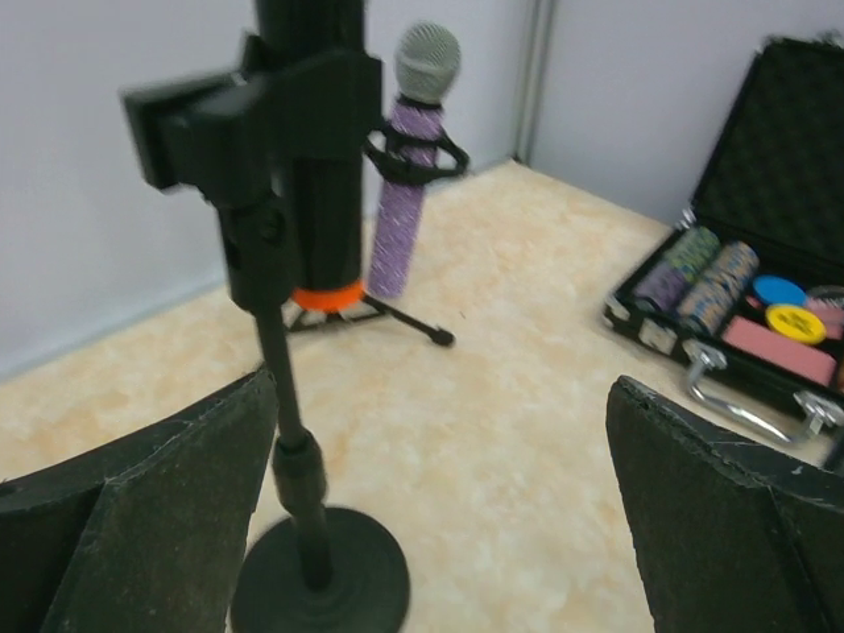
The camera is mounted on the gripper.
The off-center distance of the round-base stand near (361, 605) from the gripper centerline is 0.043 m left.
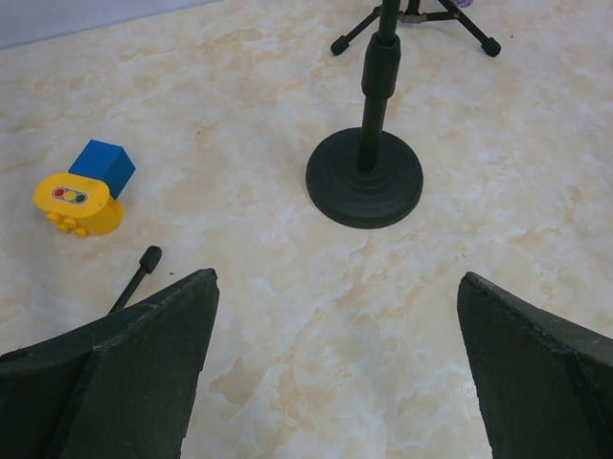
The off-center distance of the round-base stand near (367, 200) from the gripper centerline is 0.030 m right.
